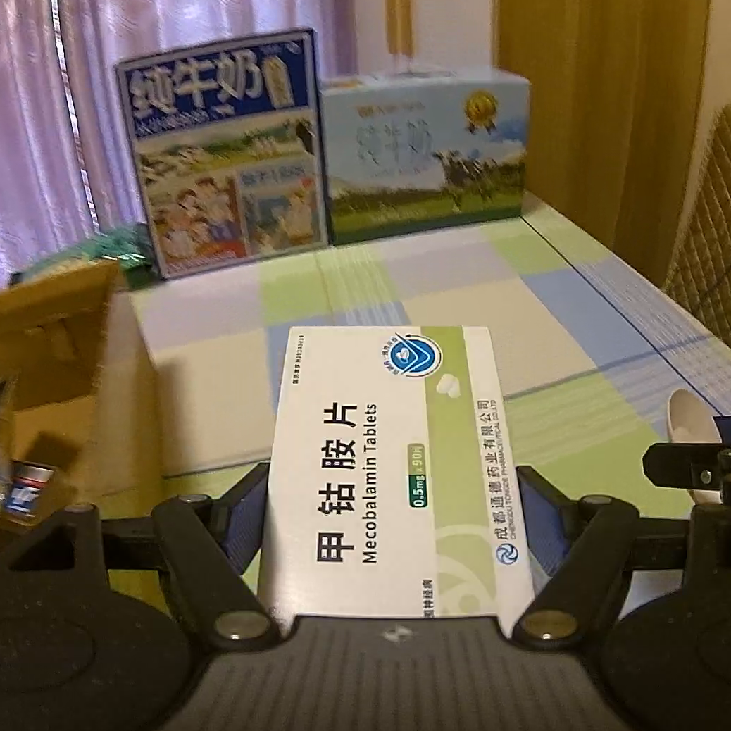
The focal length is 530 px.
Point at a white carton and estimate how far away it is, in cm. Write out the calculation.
Location: (394, 511)
Edge pixels: (270, 476), (516, 480)
Size in the image = sqrt((516 - 270)**2 + (480 - 476)**2) = 246 px
Actual size ~ 6.8 cm
Depth = focal length * actual size / size in the image = 530 * 6.8 / 246 = 14.7 cm
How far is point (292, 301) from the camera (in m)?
0.576
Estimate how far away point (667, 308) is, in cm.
54.6
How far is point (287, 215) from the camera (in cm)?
62.8
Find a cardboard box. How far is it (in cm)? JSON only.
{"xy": [429, 148], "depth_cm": 63.0}
